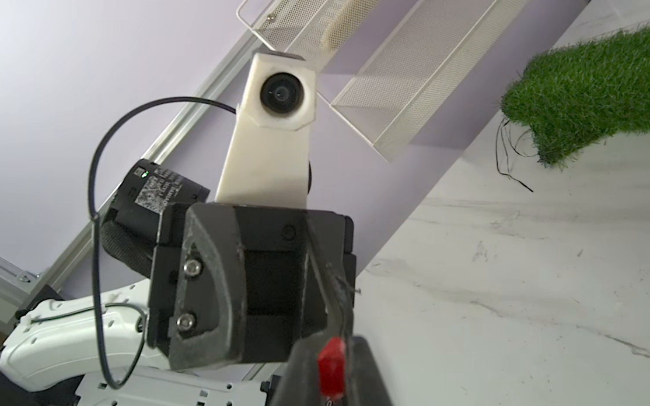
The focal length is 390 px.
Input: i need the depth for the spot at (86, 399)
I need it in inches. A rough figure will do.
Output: around 17 in
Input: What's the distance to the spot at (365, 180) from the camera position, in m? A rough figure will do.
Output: around 0.74 m
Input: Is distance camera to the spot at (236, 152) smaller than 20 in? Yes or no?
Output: yes
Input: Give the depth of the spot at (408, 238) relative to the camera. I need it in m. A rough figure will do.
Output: around 0.68 m
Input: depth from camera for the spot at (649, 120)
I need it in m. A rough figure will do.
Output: around 0.42 m
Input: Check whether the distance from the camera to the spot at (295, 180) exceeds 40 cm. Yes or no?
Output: no
